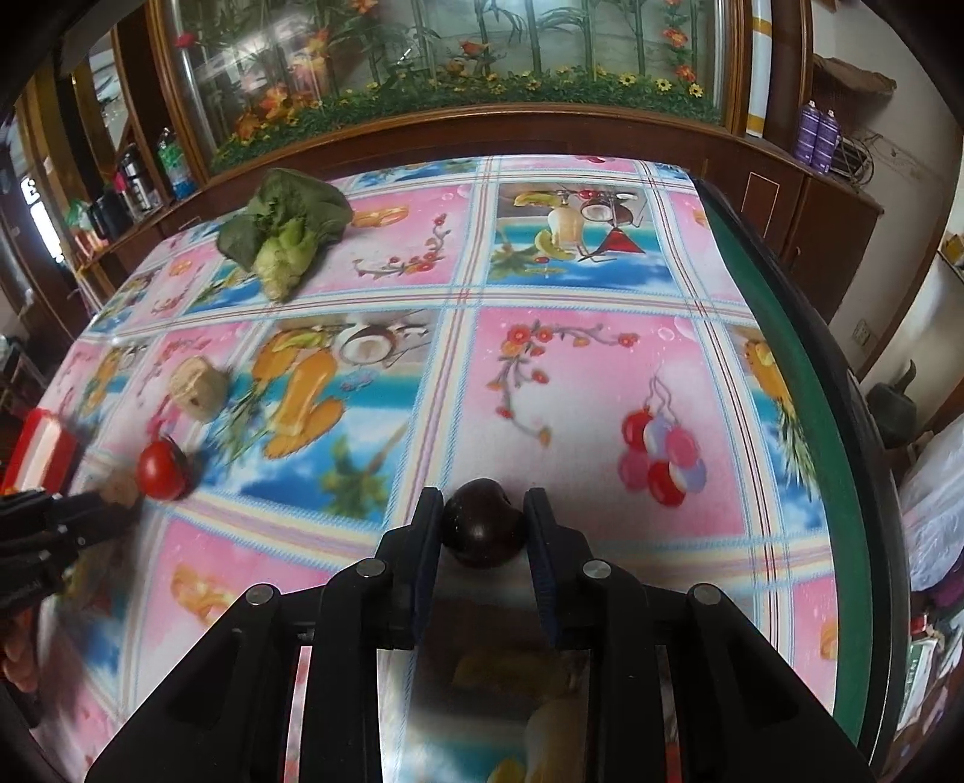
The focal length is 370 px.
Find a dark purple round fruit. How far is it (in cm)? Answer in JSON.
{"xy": [482, 530], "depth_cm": 10.4}
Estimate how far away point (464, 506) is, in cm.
11.0
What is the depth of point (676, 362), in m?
0.165
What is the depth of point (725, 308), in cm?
18.6
